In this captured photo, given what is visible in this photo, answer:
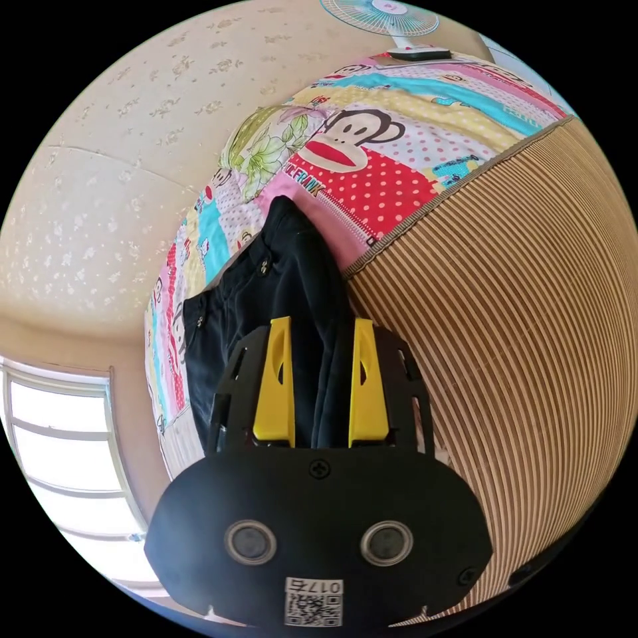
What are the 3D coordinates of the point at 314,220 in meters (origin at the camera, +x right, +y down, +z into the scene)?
(-0.005, -0.147, 0.235)

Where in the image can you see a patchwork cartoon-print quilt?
(398, 173)

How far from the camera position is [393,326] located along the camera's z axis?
162 mm

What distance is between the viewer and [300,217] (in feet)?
0.742

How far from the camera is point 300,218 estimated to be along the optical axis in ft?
0.734

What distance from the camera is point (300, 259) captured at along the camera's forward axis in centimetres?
18.9

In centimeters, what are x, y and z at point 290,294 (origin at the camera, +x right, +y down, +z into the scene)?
(-2.9, -3.4, 19.9)

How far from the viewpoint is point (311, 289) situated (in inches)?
6.87

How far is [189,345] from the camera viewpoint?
348 mm

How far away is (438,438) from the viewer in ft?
0.410

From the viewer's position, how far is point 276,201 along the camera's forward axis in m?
0.250
